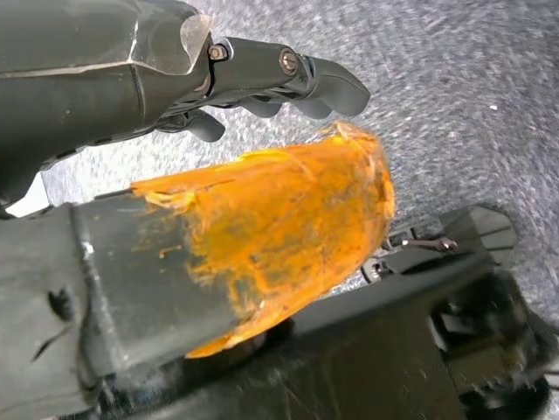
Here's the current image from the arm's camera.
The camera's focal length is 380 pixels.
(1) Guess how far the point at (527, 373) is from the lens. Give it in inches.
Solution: around 7.0 inches
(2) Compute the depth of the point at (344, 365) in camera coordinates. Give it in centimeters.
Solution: around 14.0 centimeters
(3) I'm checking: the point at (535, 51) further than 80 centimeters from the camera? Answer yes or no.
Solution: no
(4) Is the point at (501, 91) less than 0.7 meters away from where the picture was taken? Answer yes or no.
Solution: yes
